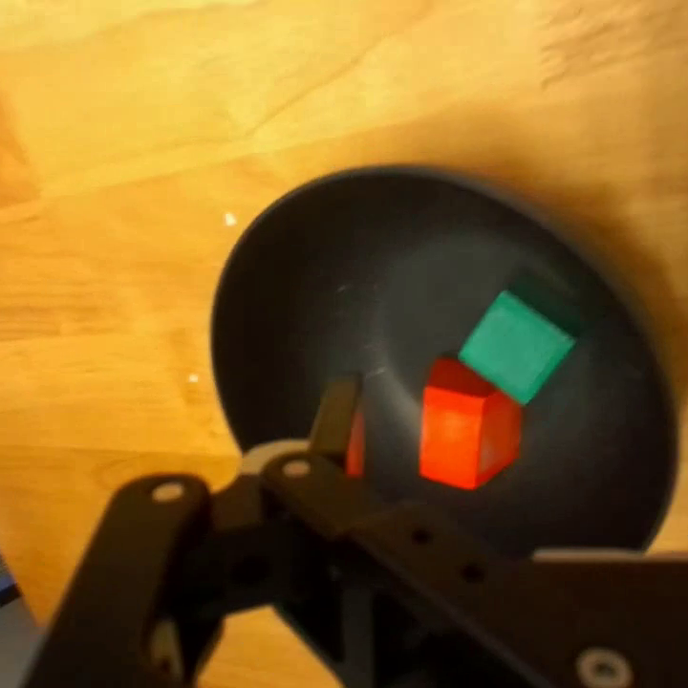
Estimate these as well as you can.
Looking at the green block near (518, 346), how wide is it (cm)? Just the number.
3.3
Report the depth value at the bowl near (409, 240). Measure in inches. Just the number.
10.8
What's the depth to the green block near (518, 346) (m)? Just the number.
0.257
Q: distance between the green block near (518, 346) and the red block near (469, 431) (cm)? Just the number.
3.8
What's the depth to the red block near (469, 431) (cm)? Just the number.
26.7
